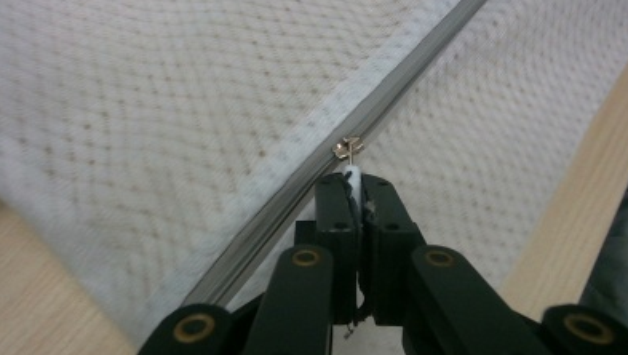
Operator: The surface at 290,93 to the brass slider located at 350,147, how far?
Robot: Looks like 3.6 centimetres.
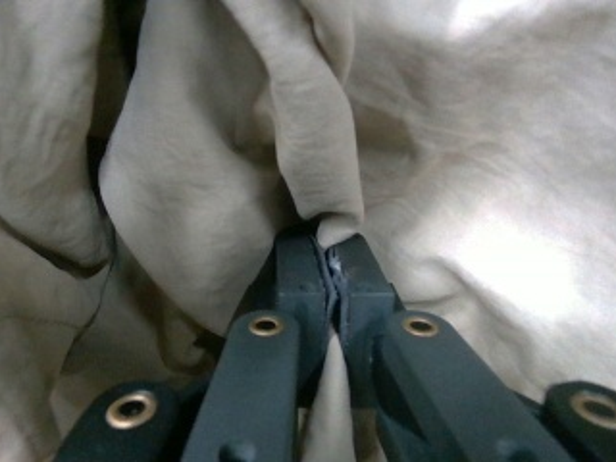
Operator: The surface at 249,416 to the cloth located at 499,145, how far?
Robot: Looks like 9.7 centimetres.
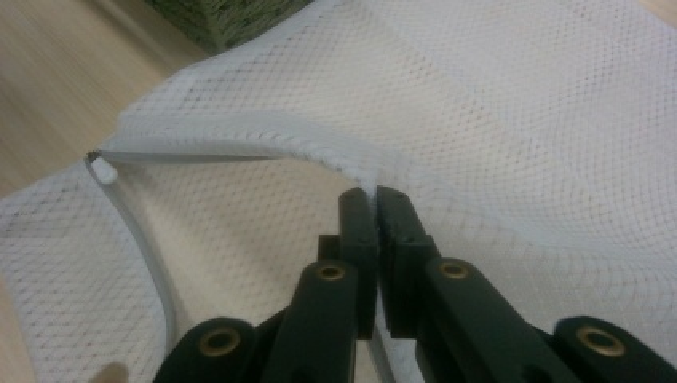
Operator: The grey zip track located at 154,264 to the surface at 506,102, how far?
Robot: Looks like 25.7 centimetres.
